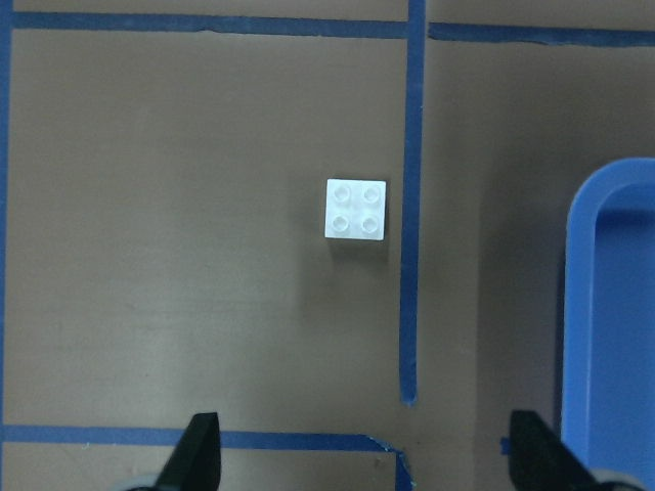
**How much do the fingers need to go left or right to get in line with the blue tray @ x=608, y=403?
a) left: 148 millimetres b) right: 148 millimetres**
b

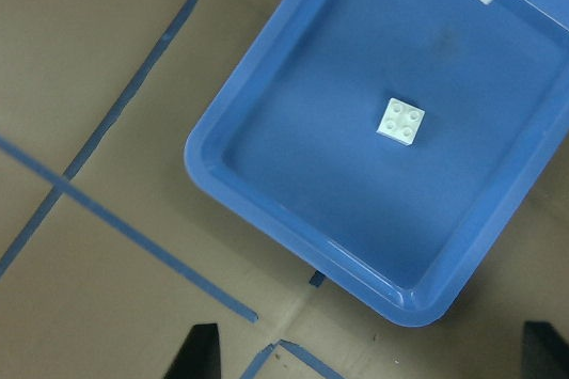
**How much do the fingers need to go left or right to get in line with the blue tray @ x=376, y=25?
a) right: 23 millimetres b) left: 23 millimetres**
a

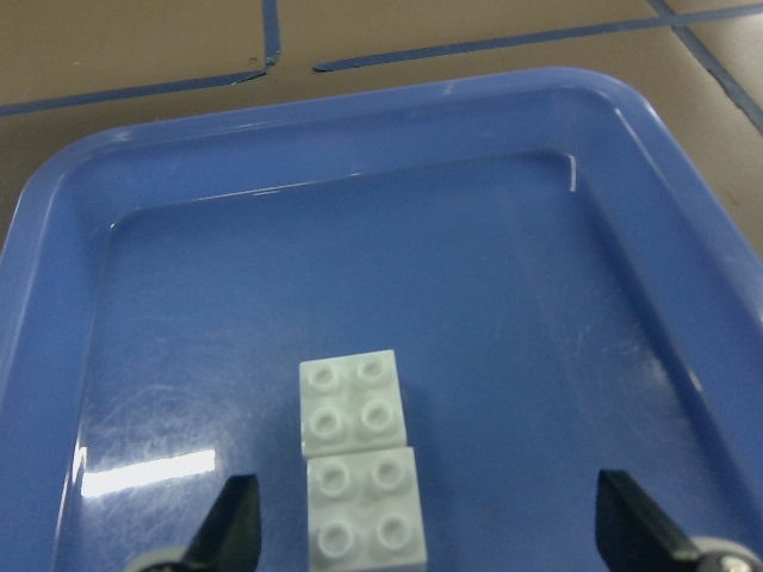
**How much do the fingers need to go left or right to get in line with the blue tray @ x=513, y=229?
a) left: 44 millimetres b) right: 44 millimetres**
b

